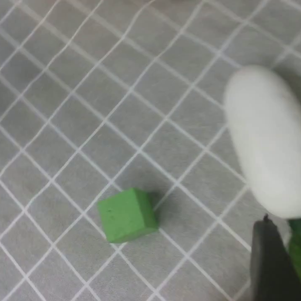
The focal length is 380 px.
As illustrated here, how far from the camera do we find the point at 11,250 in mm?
374

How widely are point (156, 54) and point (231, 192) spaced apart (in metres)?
0.16

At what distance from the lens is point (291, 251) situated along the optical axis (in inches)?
11.29

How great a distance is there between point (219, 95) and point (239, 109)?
6.0cm

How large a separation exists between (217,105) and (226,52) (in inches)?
2.19

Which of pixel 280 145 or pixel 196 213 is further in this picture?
pixel 196 213

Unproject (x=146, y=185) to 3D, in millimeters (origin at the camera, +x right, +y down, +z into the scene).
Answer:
(-3, 32, 347)

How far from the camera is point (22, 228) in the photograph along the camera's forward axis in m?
0.38

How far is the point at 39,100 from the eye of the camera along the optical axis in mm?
420

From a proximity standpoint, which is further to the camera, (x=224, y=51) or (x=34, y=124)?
(x=34, y=124)

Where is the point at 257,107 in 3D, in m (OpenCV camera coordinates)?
(0.081, -0.033, 0.285)

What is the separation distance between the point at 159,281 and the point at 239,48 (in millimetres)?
225

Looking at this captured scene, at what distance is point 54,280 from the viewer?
1.147ft

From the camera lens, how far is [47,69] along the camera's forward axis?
0.43 m

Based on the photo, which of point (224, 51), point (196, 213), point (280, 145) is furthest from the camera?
point (224, 51)

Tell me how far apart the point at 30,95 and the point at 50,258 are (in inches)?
7.03

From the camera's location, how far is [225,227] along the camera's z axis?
313 millimetres

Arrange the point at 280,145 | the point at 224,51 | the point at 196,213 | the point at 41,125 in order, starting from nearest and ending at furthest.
the point at 280,145
the point at 196,213
the point at 224,51
the point at 41,125

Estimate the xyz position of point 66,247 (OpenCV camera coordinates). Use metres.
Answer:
(-0.078, 0.091, 0.355)

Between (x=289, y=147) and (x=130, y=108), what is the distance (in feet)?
0.55

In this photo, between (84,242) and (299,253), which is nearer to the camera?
(299,253)

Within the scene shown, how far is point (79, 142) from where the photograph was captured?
38.5 cm

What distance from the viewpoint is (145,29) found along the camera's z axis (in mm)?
402
